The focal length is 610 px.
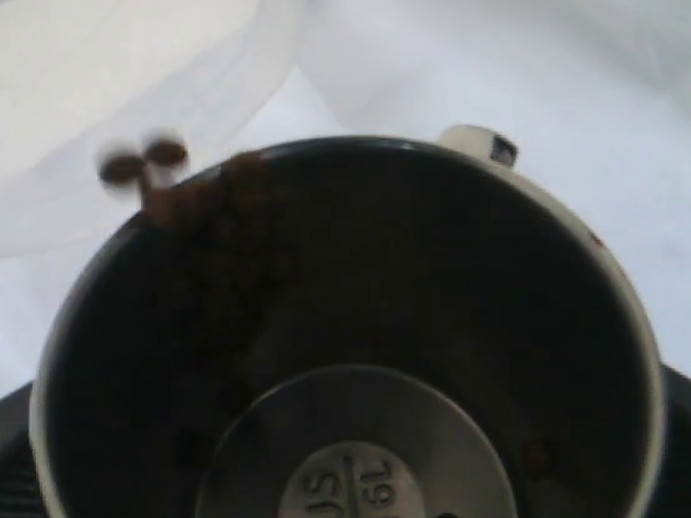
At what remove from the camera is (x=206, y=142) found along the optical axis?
17.90 inches

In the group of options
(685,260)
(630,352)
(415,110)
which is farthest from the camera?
(415,110)

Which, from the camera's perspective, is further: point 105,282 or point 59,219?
point 59,219

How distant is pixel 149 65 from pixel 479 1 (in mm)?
256

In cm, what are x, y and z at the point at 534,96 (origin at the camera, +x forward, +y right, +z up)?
(45.4, 13.9, 12.0)

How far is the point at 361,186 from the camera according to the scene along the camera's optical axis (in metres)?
0.100

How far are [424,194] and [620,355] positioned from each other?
1.42 inches

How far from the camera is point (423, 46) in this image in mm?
463

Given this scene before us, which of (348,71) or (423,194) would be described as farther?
(348,71)

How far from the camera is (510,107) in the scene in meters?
0.454

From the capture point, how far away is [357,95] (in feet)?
1.509

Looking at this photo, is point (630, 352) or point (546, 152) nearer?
point (630, 352)

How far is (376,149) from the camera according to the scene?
0.310ft

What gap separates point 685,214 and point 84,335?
428 millimetres

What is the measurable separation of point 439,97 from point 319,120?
0.091m

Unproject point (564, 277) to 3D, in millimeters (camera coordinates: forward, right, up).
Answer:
(91, 32, -3)

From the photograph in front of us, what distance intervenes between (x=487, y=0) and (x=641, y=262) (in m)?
0.223

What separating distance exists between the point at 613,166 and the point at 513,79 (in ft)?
0.312

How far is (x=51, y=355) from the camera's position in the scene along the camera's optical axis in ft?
0.266

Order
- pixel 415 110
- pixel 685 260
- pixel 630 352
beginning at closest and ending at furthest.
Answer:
1. pixel 630 352
2. pixel 685 260
3. pixel 415 110

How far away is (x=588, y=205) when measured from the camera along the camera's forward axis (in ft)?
1.446

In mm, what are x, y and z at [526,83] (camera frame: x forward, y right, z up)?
(455, 135, 131)

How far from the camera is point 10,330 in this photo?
17.03 inches
